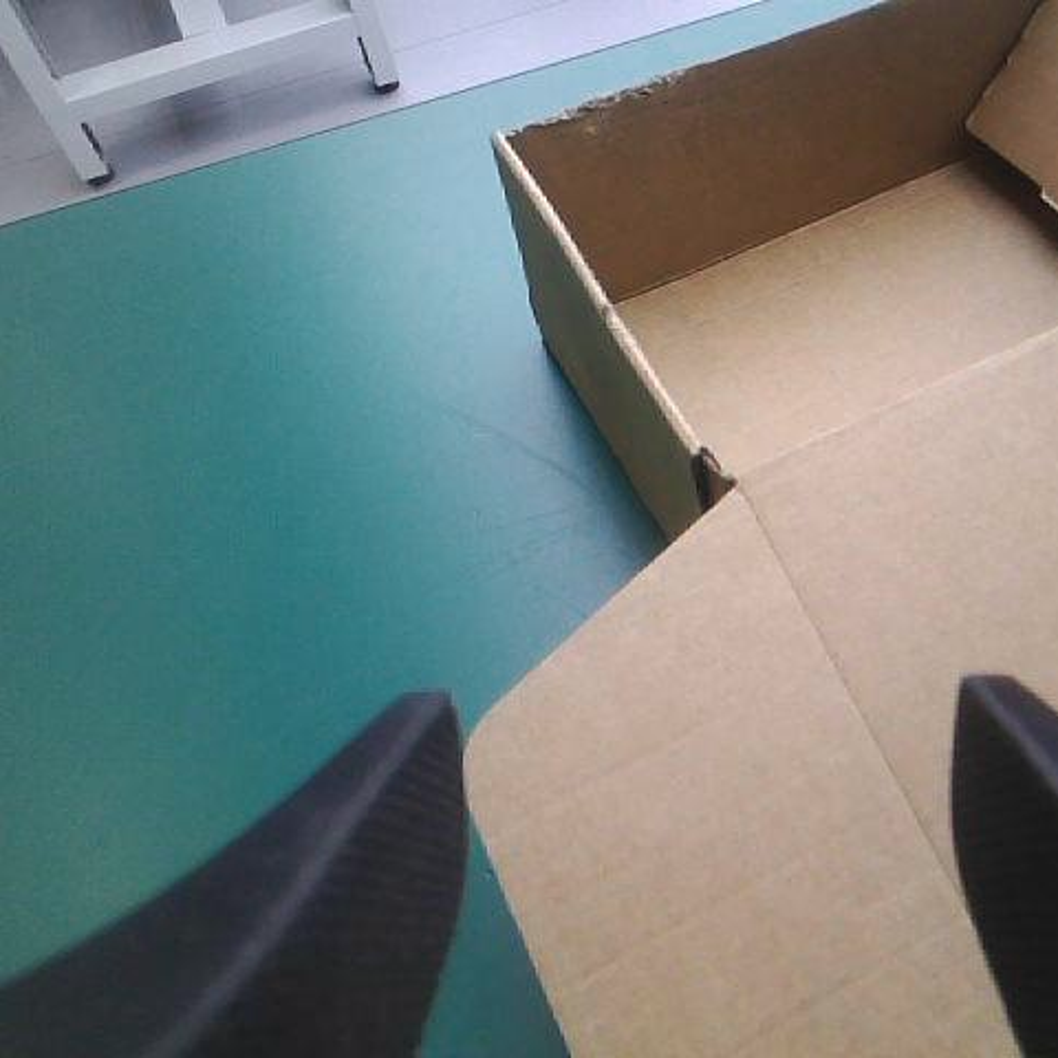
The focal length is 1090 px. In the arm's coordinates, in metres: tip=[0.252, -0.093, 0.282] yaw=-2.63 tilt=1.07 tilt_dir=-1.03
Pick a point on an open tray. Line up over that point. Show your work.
Open tray: at (858, 309)
Where the gripper would land: (743, 1018)
Error right in the image ≈ 0.060 m
Error up in the image ≈ 0.299 m
Image right, in the arm's axes = (cos(yaw), sin(yaw)) = (cos(-2.63), sin(-2.63)) = (-0.872, -0.490)
Image up, in the arm's axes = (-sin(yaw), cos(yaw)) = (0.490, -0.872)
Move = error right · image right + error up · image up = 0.060 · (-0.872, -0.490) + 0.299 · (0.490, -0.872) = (0.094, -0.290) m
New position = tip + move = (0.252, -0.093) + (0.094, -0.290) = (0.346, -0.383) m
Distance to move = √(0.094² + (-0.290)²) = 0.305 m
Lined up before the move (within 0.02 m)? 0.305 ≥ 0.02, so no
